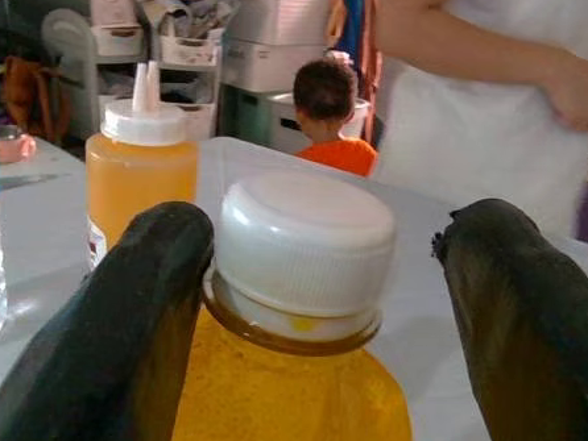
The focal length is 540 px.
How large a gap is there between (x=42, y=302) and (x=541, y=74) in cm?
60.2

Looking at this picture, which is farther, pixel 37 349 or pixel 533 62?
pixel 533 62

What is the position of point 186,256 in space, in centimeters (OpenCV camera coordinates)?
(-1.5, 0.5, 7.5)

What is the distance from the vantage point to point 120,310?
0.208ft

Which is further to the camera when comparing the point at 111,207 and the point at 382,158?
the point at 382,158

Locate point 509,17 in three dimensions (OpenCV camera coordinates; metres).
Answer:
(0.275, -0.260, 0.679)

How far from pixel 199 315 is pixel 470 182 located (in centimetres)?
72.7

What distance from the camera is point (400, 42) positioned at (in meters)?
0.697

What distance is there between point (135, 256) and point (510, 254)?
53 mm

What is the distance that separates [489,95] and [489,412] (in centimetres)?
68.7

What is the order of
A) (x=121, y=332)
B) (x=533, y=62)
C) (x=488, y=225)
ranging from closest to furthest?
(x=121, y=332), (x=488, y=225), (x=533, y=62)

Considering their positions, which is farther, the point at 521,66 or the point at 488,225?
the point at 521,66

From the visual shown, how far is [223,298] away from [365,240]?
0.024 meters

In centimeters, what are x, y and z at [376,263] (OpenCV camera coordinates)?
(1.3, 0.7, 8.5)

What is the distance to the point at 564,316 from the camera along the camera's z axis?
0.066m

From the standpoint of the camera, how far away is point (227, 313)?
0.084m

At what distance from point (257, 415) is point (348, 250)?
32 millimetres

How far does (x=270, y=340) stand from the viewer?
8.4 centimetres

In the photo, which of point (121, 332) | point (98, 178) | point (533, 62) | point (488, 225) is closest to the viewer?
point (121, 332)

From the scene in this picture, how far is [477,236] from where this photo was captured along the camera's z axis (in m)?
0.084

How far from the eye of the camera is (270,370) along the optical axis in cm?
8.7

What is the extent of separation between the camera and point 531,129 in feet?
2.329

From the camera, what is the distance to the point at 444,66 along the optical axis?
2.240 ft
